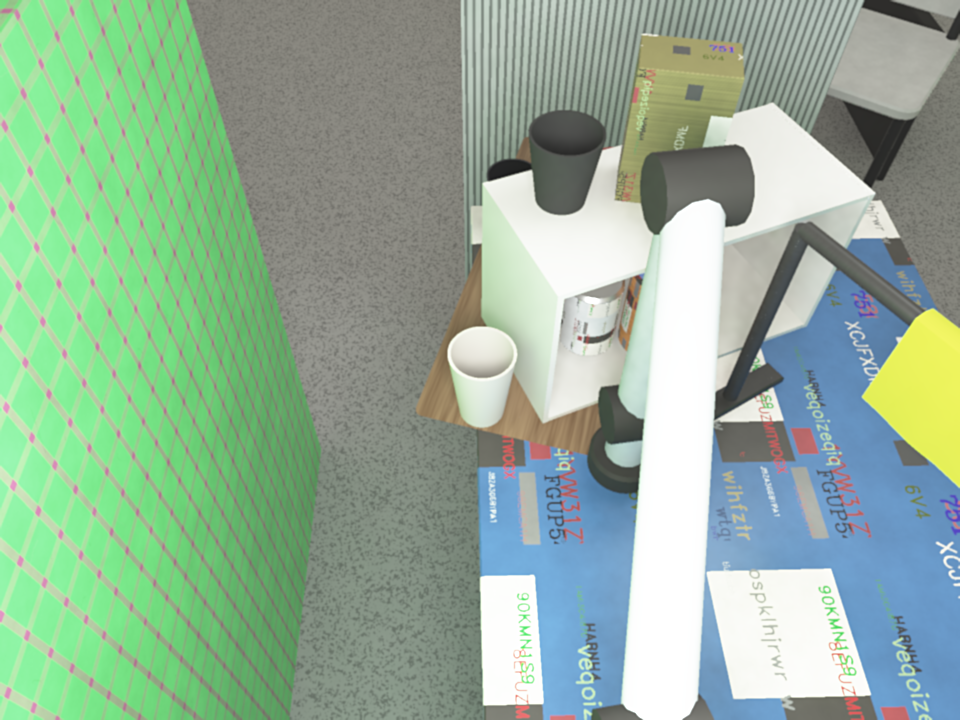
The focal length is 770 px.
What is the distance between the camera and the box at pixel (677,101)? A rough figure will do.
760 mm.
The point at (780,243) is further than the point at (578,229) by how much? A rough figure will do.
207 mm.
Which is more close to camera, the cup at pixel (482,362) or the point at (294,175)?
The cup at pixel (482,362).
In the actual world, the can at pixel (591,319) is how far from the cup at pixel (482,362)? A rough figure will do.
145 mm.
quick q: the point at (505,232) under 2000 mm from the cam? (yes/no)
Yes.
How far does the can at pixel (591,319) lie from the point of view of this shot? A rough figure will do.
956 mm.
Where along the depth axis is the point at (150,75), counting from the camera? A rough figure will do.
842 mm.
